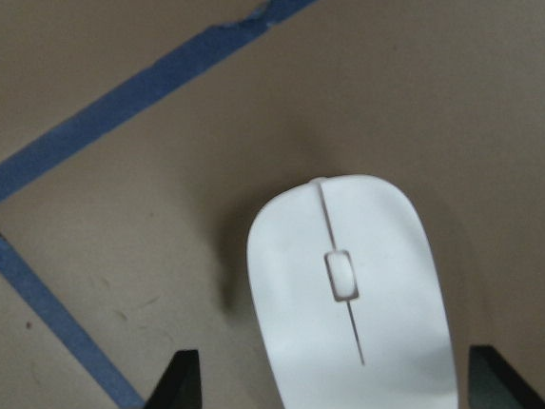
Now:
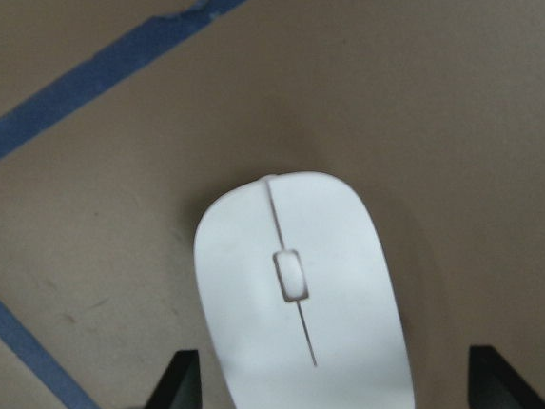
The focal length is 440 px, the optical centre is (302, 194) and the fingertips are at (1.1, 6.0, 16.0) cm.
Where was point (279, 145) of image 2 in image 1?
[328, 149]
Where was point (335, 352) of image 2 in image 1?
[382, 352]
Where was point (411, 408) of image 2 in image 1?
[454, 407]
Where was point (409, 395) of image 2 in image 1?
[452, 394]
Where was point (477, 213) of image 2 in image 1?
[521, 216]
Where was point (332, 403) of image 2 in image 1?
[377, 402]
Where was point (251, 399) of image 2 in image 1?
[299, 396]
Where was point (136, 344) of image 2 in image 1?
[184, 342]
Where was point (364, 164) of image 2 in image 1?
[412, 167]
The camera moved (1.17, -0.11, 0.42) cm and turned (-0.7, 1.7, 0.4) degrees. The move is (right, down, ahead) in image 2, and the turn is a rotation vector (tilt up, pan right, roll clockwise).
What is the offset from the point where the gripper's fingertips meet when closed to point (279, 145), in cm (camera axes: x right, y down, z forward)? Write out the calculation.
In image 1: (328, 149)
Lens distortion: small
With the camera's turn undone = (328, 149) rotated by (0.7, -1.7, -0.4) degrees = (315, 143)
Shift in x = 315 - 279 = 36 px
Pixels from centre = 315 - 302 = 13 px
Depth = (focal length * move right - pixels from centre * move ahead) / shift = (440 * 1.17 - 13 * 0.42) / 36 = (514.8 - 5.46) / 36 = 509.34 / 36 = 14.1 cm
Right of the camera = (x - centre x) * depth / focal length = (279 - 302) * 14.1 / 440 = -0.7 cm
Down from the camera = (y - centre y) * depth / focal length = (145 - 194) * 14.1 / 440 = -1.6 cm
Offset = (right, down, depth) - fingertips = (-0.7, -1.6, 14.1) - (1.1, 6.0, 16.0) = (-1.8, -7.6, -1.9) cm
If I closed now, would that point be between the fingertips? no
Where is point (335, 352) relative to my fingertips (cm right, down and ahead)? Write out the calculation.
In image 1: (382, 352)
Lens distortion: small
With the camera's turn undone = (382, 352) rotated by (0.7, -1.7, -0.4) degrees = (369, 345)
Shift in x = 369 - 335 = 34 px
Pixels from centre = 369 - 302 = 67 px
Depth = (focal length * move right - pixels from centre * move ahead) / shift = (440 * 1.17 - 67 * 0.42) / 34 = (514.8 - 28.14) / 34 = 486.66 / 34 = 14.3 cm
Right of the camera = (x - centre x) * depth / focal length = (335 - 302) * 14.3 / 440 = 1.1 cm
Down from the camera = (y - centre y) * depth / focal length = (352 - 194) * 14.3 / 440 = 5.1 cm
Offset = (right, down, depth) - fingertips = (1.1, 5.1, 14.3) - (1.1, 6.0, 16.0) = (0.0, -0.9, -1.7) cm
If I closed now, would that point be between the fingertips? maybe
